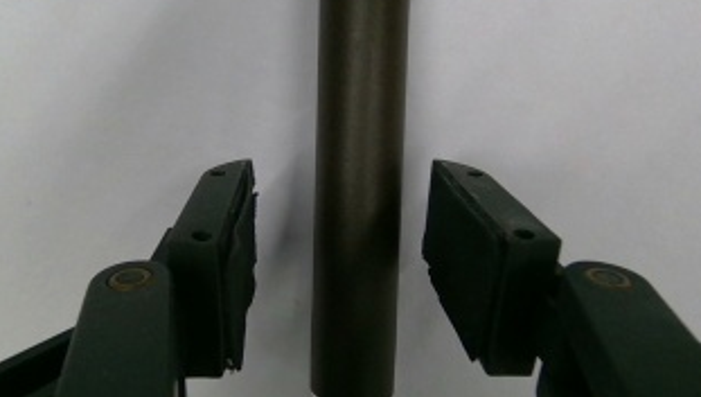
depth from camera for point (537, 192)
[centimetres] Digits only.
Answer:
12.2
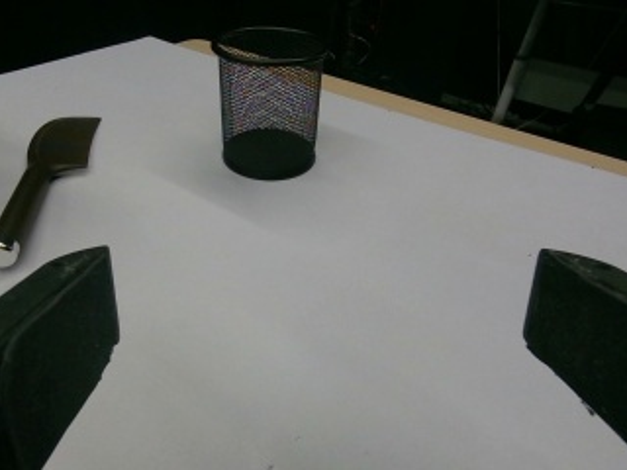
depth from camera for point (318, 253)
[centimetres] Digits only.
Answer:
29.0
